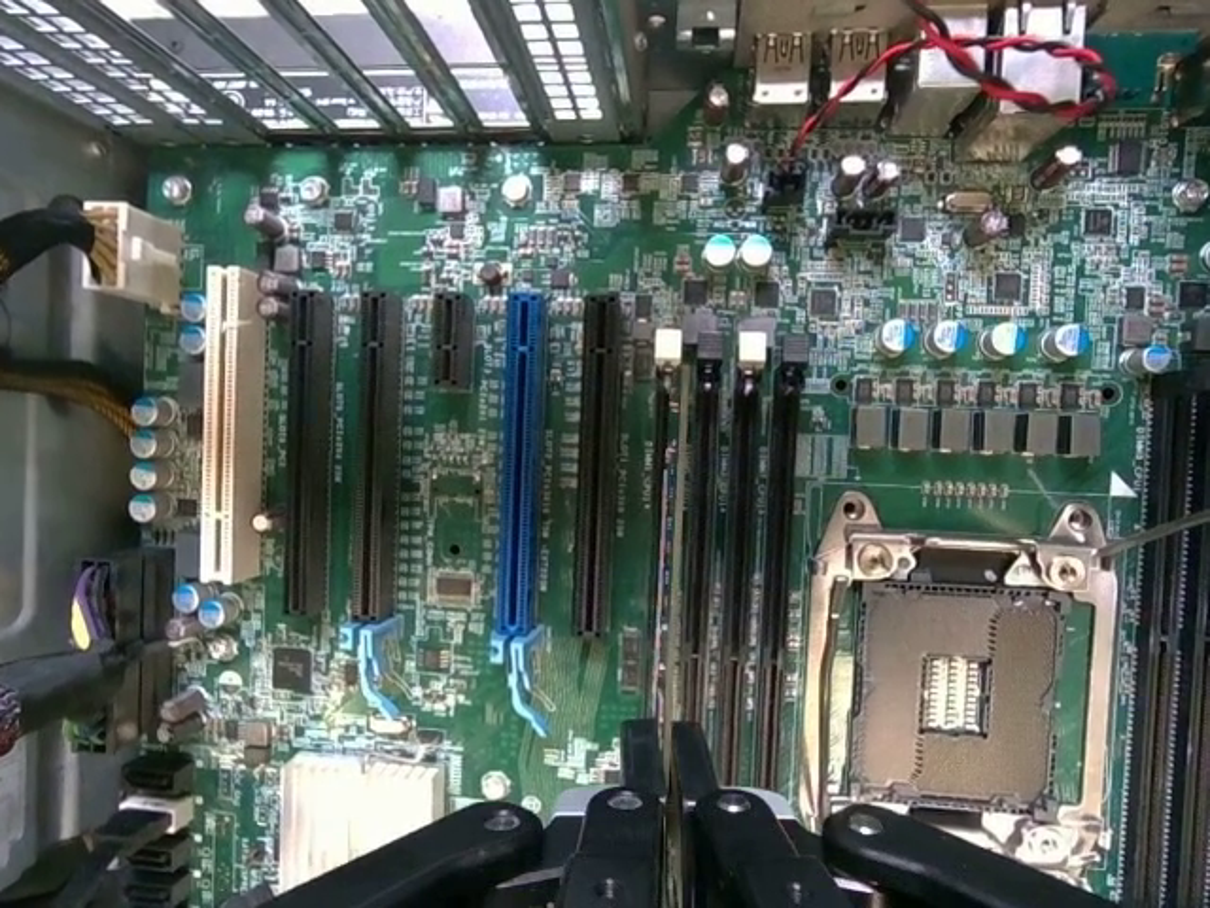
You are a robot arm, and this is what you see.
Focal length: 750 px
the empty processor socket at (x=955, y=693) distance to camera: 19.3 centimeters
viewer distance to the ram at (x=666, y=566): 20.0 centimeters
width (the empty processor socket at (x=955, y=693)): 4.8 centimeters
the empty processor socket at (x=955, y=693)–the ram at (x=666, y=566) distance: 8.2 centimeters
